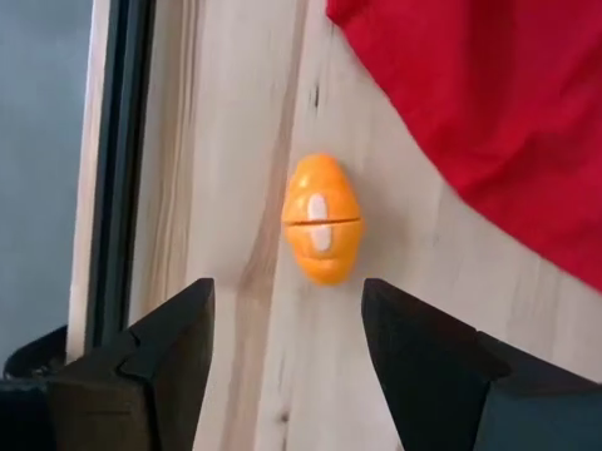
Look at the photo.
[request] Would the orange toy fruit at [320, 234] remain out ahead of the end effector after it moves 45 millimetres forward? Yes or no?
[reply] Yes.
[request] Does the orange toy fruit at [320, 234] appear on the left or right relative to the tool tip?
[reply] Right.
